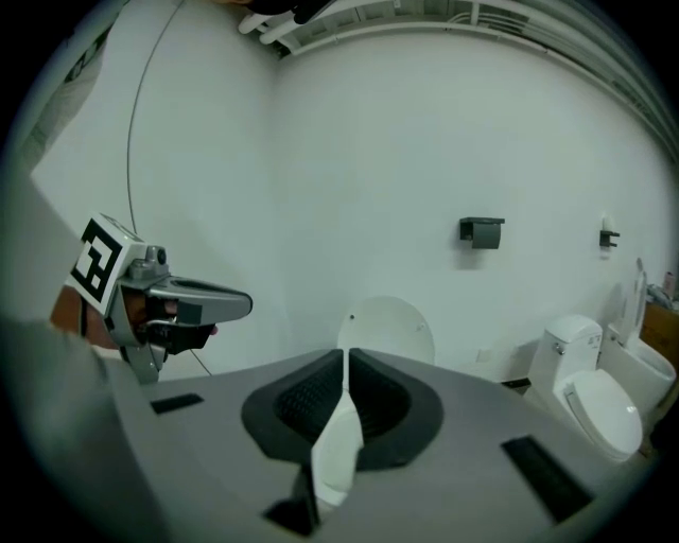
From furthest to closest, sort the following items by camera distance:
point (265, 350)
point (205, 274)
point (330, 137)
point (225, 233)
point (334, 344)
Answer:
point (334, 344)
point (265, 350)
point (330, 137)
point (225, 233)
point (205, 274)

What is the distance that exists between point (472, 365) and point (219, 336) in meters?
1.364

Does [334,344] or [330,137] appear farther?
[334,344]

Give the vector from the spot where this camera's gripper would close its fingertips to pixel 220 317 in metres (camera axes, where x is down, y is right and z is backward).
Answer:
(-0.005, -0.118, -0.026)

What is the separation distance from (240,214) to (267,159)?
0.436 m

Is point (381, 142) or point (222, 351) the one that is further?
point (381, 142)

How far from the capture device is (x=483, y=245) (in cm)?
54.2

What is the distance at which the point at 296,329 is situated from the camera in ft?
3.442

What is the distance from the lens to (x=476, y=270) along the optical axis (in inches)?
25.30

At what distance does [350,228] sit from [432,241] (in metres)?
0.402

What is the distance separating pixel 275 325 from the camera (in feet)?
3.084

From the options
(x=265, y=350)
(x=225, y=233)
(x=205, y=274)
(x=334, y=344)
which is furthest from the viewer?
(x=334, y=344)

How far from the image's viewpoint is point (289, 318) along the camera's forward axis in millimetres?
1049

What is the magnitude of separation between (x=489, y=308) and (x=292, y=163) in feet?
4.434

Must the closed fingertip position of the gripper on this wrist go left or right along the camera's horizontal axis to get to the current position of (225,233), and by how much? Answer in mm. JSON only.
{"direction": "left", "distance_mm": 550}

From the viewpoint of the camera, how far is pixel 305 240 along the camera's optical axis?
0.895 m

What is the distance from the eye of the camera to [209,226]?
55.8 cm

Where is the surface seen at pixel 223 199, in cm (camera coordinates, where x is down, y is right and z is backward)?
(-32.7, -56.8, -60.7)

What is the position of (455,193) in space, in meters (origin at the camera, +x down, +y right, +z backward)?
(-0.350, 0.505, -0.608)

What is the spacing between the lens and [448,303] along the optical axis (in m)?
0.715

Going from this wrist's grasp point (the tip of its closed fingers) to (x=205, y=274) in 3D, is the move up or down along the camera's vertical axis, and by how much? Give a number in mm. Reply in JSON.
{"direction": "up", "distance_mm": 35}

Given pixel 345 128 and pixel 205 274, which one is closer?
pixel 205 274

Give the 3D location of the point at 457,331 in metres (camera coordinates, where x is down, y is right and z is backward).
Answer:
(0.327, 0.598, -0.719)

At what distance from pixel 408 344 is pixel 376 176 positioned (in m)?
0.740

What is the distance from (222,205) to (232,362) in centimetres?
75.8

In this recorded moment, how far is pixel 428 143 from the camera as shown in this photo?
591 mm

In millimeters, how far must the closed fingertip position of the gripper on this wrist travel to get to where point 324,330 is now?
945
